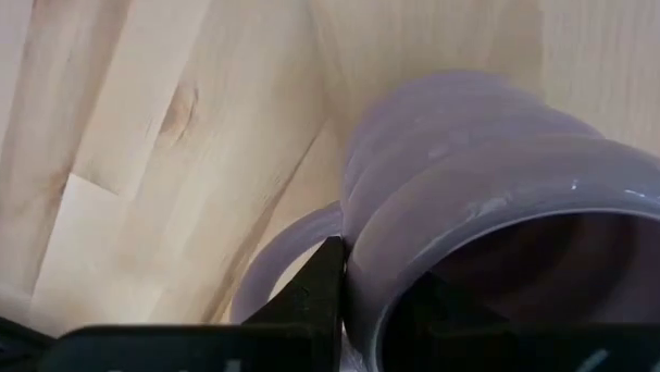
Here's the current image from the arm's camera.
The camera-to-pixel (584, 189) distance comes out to 3 inches.
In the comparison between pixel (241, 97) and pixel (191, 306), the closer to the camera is pixel (241, 97).
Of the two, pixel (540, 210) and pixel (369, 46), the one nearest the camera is pixel (540, 210).
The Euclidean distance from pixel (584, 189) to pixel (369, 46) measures 5 inches.
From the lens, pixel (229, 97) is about 9 inches away.
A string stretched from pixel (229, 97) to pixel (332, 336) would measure 8 inches.
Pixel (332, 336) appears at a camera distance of 2 inches.
